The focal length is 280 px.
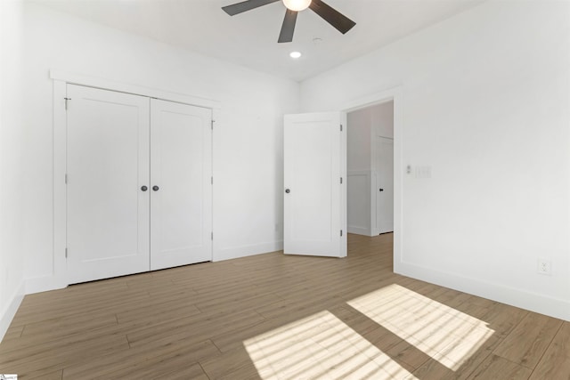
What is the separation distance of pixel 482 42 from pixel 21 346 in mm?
4155

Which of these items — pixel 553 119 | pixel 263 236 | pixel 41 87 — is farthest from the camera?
pixel 263 236

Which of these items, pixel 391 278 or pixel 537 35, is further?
pixel 391 278

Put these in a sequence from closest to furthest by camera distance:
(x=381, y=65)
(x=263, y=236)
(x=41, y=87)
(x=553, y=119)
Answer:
(x=553, y=119)
(x=41, y=87)
(x=381, y=65)
(x=263, y=236)

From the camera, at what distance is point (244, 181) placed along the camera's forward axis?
13.0 ft

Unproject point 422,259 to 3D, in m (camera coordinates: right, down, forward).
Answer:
(1.47, 0.74, 2.95)

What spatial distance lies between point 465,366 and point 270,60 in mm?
3680

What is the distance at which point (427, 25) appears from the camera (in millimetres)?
2877

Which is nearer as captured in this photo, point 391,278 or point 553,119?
point 553,119

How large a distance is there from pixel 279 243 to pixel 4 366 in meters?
3.18

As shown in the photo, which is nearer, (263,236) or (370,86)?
(370,86)

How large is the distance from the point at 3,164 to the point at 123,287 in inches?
56.7

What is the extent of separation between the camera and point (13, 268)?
2.16 meters

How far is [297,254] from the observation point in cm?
402

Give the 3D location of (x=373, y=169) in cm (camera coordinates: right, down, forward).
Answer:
(180, -42, 562)

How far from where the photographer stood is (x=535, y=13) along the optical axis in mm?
2197

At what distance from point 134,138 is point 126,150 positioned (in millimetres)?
168

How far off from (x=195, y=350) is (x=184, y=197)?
82.8 inches

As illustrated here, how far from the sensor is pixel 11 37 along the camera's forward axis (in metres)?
2.06

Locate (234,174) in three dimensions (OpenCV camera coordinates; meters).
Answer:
(-0.70, -0.21, 3.86)

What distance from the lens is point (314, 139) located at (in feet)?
13.0

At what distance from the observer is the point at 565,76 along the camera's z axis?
6.78 feet

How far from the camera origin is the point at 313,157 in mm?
3959
